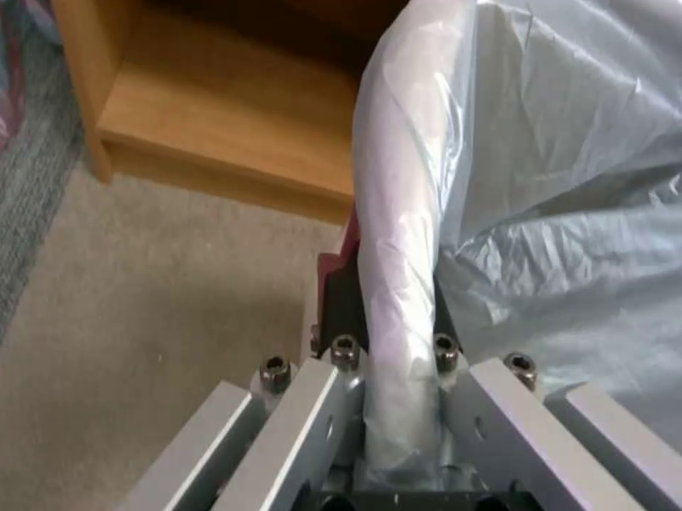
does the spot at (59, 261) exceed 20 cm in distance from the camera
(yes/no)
Yes.

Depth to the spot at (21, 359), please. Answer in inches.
About 13.3 in.

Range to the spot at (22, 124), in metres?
Depth: 0.430 m.

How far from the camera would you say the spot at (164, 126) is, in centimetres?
Roughly 41.5 cm.

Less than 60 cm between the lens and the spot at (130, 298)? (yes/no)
Yes.

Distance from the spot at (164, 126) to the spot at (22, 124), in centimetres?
The distance is about 18.4 cm.

